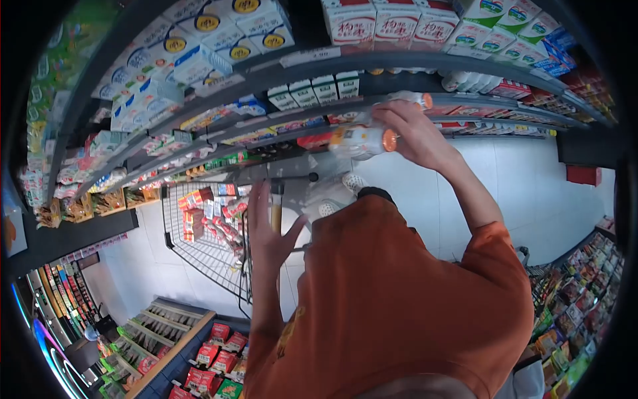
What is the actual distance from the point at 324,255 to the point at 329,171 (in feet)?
3.36

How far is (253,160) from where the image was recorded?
4.025 feet

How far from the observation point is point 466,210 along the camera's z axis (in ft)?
1.00

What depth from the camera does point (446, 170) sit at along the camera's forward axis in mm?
277

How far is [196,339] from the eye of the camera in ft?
4.39

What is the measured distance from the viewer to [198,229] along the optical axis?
1062 millimetres

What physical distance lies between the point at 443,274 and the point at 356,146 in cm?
22.3

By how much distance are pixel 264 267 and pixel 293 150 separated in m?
1.06

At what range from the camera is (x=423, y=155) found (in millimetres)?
276

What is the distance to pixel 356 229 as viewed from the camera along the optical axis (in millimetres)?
431

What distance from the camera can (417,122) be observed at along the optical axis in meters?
0.26

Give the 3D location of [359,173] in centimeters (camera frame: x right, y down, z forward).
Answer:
(28.5, -20.7, 134.2)

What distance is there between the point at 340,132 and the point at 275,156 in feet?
3.46

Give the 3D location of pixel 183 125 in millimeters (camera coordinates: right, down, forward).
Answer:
(-454, -270, 559)

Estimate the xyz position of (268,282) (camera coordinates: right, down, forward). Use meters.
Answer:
(-0.090, 0.146, 0.356)

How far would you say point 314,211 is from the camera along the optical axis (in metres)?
1.45
